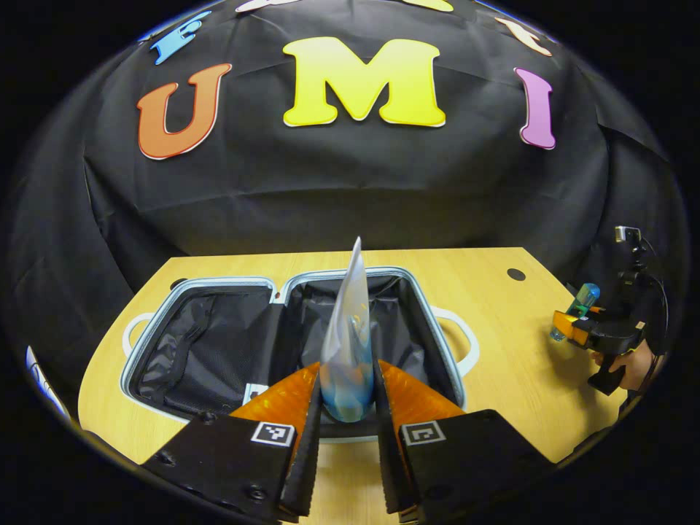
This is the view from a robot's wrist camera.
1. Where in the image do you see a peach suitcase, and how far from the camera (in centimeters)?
No peach suitcase in this image
